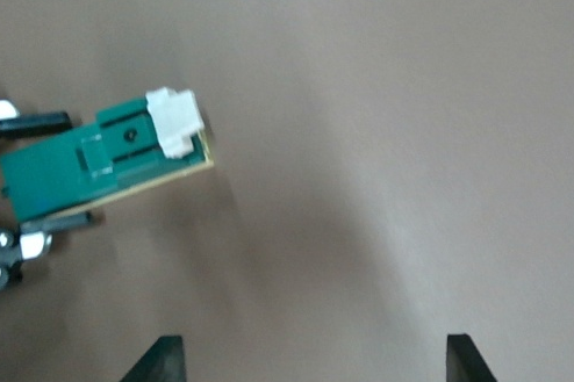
Robot, how far up or down in your own frame do you need to shift to line up with the point @ (85,160), in inches? Number only. Positive means up. -> +2.5
Do we move right or left to line up with the point @ (85,160)? -> left
What's the forward offset of the point @ (85,160) from the fingertips along the tool axis, in inches? Number only. -> 4.6
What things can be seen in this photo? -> A blocky green item with a white piece on its end, dark metal-looking parts at the left edge, and two dark gripper tips at the bottom.
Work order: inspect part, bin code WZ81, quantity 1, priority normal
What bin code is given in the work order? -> WZ81
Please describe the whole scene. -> A blurry view looks onto a plain brownish-grey surface that is mostly empty. On the left is a blocky green item with a white end and a pale yellow edge, with dark and shiny parts next to it. Two dark gripper tips poke in from the bottom.
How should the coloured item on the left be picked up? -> Gently, by its long sides.
